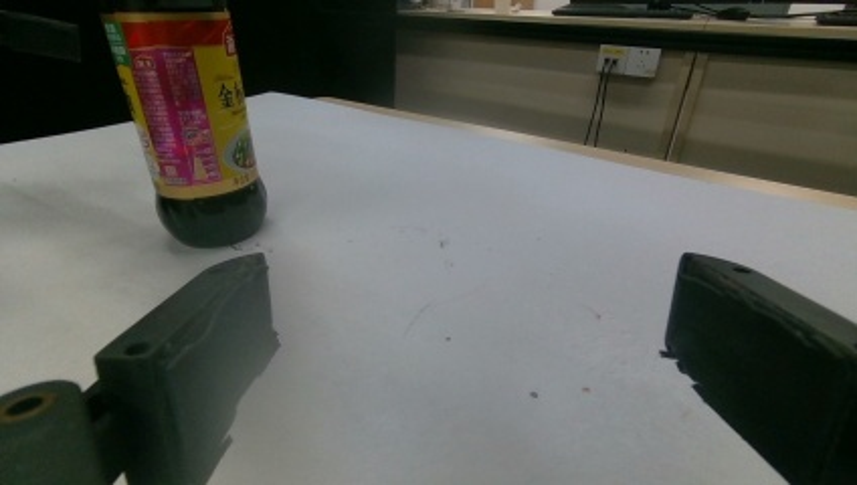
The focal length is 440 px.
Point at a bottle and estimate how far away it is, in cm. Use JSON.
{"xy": [191, 130], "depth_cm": 23.7}
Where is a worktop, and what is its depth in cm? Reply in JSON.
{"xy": [486, 263], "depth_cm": 25.8}
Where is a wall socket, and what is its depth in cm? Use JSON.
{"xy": [629, 61], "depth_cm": 133.0}
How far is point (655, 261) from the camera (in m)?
0.26
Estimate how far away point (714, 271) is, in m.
0.08
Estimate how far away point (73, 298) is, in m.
0.23
